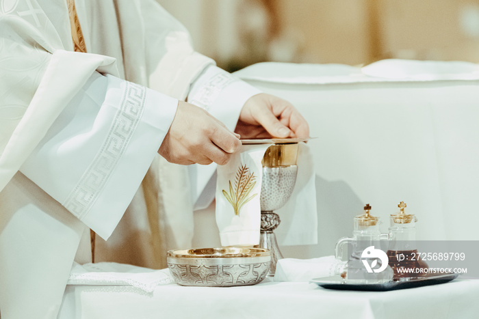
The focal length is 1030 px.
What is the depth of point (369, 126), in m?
2.161
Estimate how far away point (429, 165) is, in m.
2.107
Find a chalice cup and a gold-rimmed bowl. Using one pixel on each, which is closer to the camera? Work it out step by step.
Chalice cup: at (276, 193), depth: about 177.3 cm
Gold-rimmed bowl: at (218, 266), depth: about 153.3 cm
Compare the depths: 153.3 < 177.3
Closer: gold-rimmed bowl
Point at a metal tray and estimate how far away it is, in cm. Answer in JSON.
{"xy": [382, 285], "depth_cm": 144.5}
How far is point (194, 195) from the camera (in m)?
2.001
